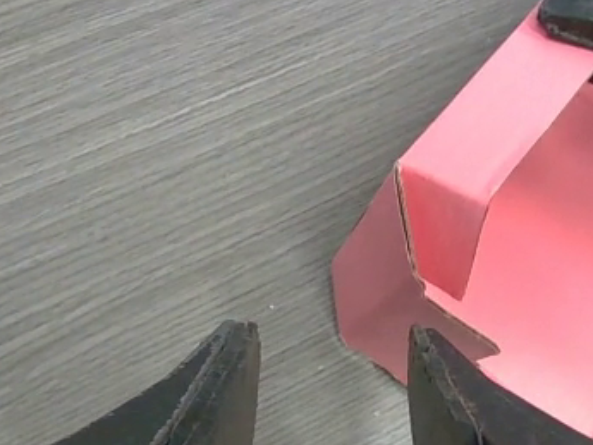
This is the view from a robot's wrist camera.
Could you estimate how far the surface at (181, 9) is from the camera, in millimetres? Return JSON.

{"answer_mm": 268}

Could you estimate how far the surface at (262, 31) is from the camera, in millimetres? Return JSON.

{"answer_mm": 266}

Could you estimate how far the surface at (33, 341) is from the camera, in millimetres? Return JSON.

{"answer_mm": 216}

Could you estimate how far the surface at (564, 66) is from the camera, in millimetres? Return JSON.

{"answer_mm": 154}

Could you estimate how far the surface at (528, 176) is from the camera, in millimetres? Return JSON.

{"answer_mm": 244}

